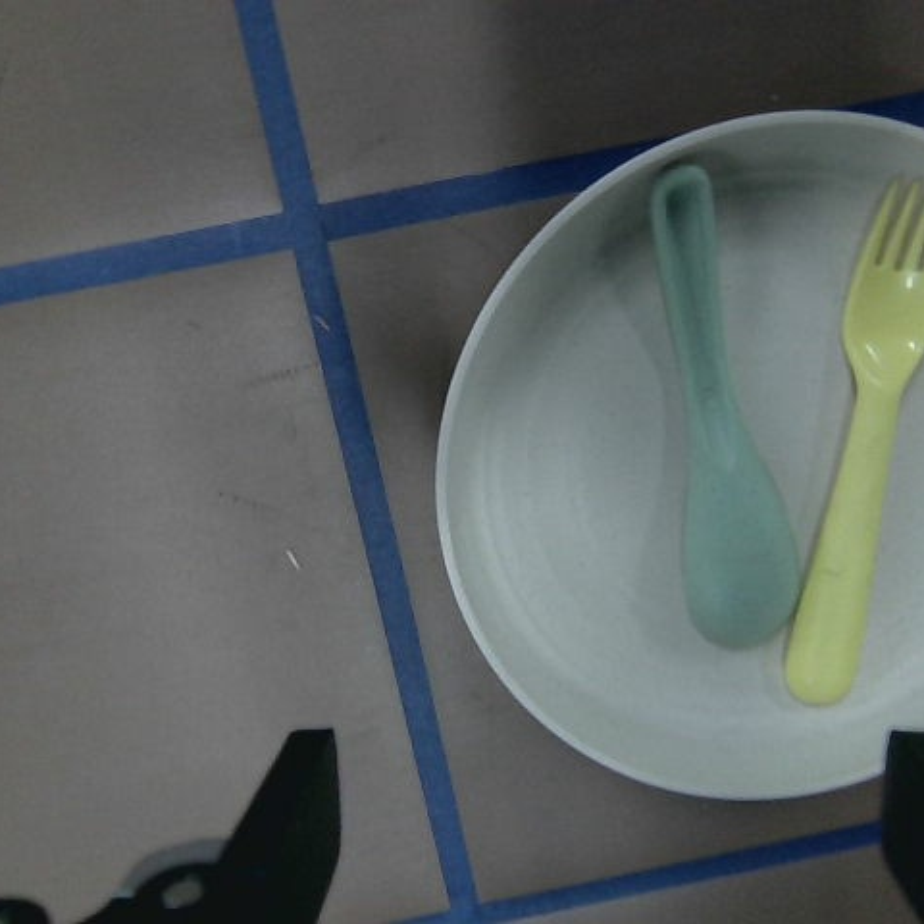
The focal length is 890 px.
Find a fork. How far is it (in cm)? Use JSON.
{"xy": [899, 274], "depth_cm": 25.0}
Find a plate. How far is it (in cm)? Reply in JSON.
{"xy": [561, 472], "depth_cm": 27.3}
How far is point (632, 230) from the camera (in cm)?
24.4
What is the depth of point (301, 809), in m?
0.125
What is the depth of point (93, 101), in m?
0.237
